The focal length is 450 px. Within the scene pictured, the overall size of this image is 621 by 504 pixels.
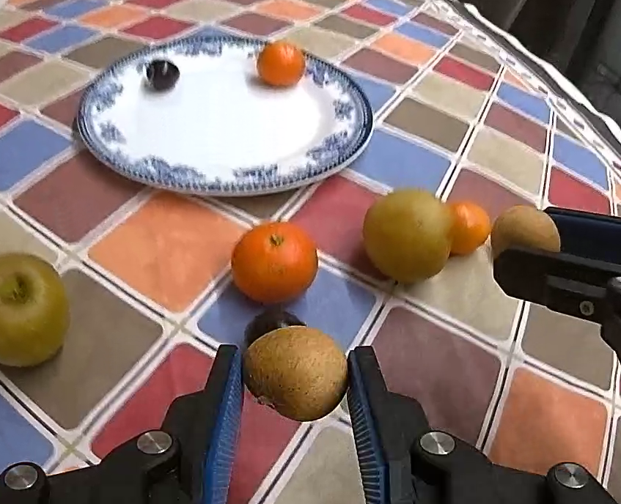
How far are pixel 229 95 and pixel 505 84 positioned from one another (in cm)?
32.5

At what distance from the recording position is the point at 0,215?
224 millimetres

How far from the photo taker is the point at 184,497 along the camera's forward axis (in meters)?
0.068

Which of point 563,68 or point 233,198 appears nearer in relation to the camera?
point 233,198

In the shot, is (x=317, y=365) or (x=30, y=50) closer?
(x=317, y=365)

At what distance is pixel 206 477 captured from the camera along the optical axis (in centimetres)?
7.3

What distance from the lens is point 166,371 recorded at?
186 millimetres

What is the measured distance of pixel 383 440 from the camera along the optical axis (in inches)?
3.22

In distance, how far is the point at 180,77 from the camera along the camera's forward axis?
34.4 centimetres

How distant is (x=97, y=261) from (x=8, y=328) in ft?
0.250

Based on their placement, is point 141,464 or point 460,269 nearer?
point 141,464

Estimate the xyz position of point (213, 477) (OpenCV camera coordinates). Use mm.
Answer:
(-17, 41, 74)

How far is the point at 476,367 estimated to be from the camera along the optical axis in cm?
21.1

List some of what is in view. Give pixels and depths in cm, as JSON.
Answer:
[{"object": "brown kiwi", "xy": [295, 372], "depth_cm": 10.7}, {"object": "yellow pear", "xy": [407, 233], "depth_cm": 21.2}, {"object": "blue-rimmed white plate", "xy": [227, 158], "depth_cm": 28.2}, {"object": "green apple", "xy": [18, 308], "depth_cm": 14.8}, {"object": "dark plum", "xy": [161, 74], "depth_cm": 31.6}, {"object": "checked cloth", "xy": [125, 253], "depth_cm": 22.3}]

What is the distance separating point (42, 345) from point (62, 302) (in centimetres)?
2.1

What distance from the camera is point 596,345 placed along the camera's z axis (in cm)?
23.2

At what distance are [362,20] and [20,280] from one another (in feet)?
1.653

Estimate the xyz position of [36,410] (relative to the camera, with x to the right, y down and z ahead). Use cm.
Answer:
(-11.7, 6.9, 15.9)
